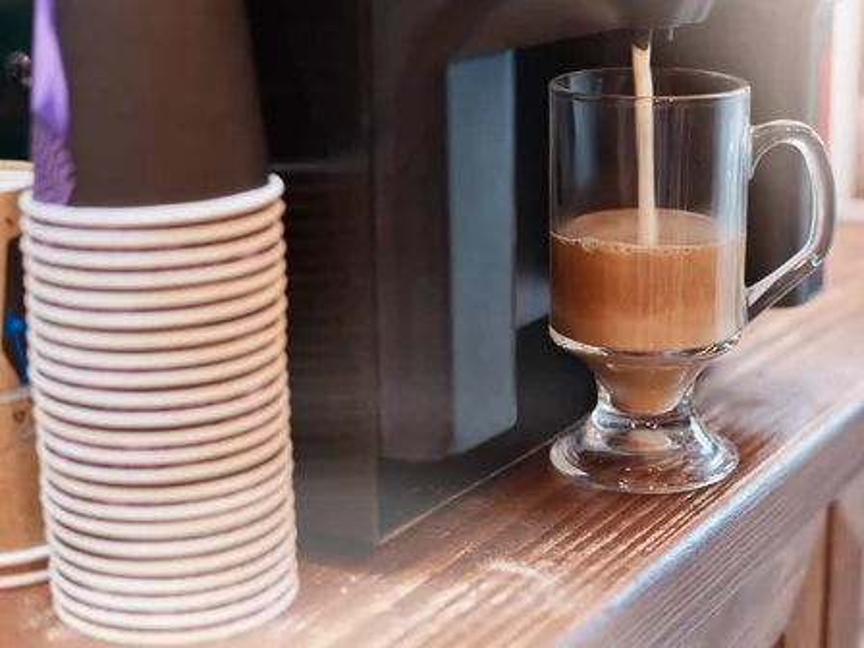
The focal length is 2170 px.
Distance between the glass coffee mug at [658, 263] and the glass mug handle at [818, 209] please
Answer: around 3.9 inches
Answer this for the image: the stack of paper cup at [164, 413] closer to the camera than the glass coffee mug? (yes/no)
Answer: yes
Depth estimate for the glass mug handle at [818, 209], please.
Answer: around 33.6 inches
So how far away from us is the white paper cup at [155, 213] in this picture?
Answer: around 26.2 inches
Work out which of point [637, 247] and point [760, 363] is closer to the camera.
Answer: point [637, 247]
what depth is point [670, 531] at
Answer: around 30.5 inches
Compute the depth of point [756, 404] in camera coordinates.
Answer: around 35.2 inches
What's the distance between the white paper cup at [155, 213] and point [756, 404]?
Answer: around 12.4 inches
